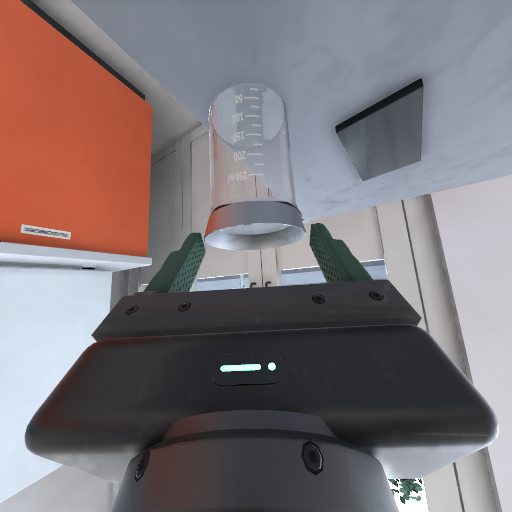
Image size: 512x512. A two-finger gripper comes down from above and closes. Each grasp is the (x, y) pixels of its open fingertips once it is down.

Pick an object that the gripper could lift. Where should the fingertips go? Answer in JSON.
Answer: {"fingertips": [[341, 162], [436, 120]]}

